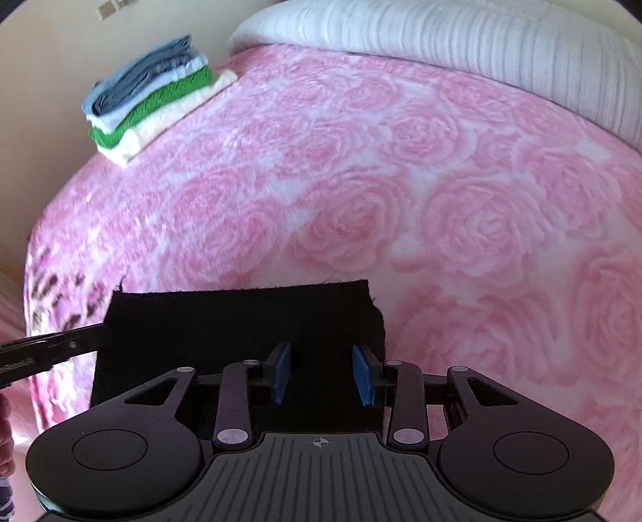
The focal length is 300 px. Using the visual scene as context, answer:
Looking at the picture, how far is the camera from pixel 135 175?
1.404 ft

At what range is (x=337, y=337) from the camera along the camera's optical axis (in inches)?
6.25

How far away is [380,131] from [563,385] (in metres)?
0.327

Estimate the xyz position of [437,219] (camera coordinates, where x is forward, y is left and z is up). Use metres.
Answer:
(0.248, -0.099, 0.055)

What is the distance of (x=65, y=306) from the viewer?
0.299 m

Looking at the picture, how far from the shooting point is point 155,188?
15.11 inches

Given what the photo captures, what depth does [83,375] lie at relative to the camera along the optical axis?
239 millimetres

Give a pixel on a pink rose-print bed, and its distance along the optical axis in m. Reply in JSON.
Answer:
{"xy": [462, 225], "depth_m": 0.240}

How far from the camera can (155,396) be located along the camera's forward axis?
0.075m

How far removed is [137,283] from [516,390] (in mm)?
367

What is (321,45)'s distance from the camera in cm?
50.7

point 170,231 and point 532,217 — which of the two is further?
point 170,231

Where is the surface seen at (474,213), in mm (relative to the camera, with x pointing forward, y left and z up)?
(243, -135, 62)

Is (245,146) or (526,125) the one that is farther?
(245,146)

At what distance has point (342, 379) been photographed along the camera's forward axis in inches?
5.96

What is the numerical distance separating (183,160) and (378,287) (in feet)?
1.210

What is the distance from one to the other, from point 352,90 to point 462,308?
1.240 ft

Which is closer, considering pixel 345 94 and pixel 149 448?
pixel 149 448
